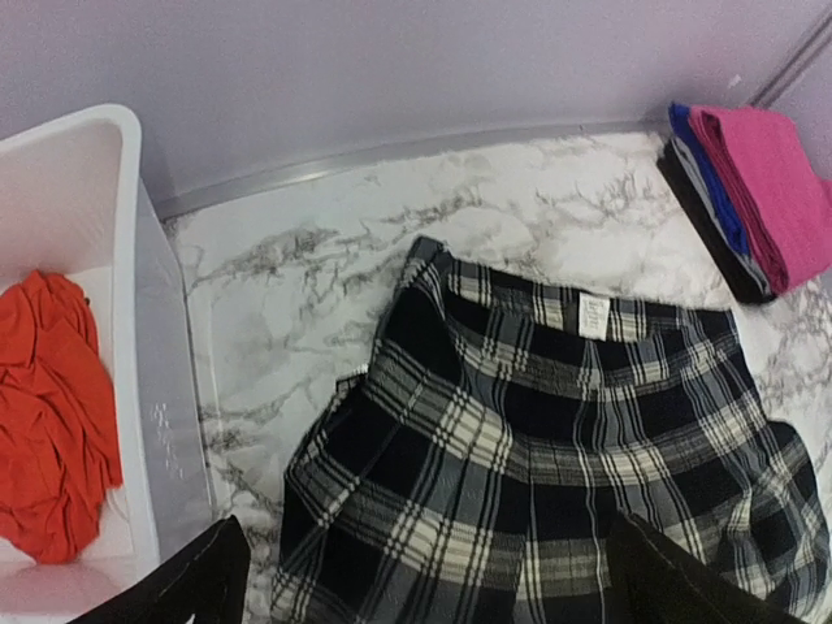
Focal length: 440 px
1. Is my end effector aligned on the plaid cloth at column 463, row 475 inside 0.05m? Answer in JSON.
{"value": false}
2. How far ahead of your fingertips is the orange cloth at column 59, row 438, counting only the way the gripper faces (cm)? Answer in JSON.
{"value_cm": 11.2}
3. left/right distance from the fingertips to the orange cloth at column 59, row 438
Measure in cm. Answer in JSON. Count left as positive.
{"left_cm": 26.3}
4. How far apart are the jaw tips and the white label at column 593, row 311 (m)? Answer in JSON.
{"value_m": 0.337}
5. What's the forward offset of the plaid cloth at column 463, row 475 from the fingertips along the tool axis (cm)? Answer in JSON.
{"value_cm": 14.5}
